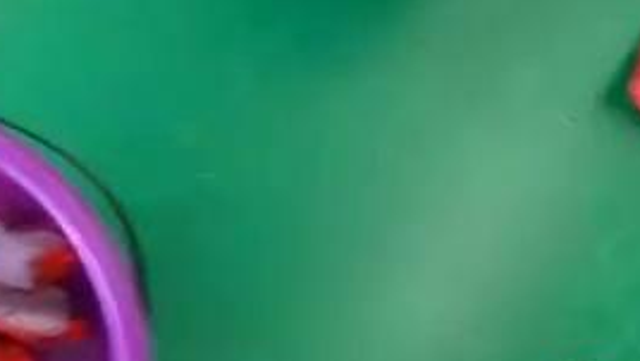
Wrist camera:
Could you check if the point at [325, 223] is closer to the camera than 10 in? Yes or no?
No
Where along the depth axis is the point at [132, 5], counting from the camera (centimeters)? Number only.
36.4
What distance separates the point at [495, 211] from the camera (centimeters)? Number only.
36.9
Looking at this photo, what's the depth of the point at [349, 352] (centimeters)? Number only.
35.9
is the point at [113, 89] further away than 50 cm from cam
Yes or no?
No
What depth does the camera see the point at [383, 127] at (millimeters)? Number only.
368
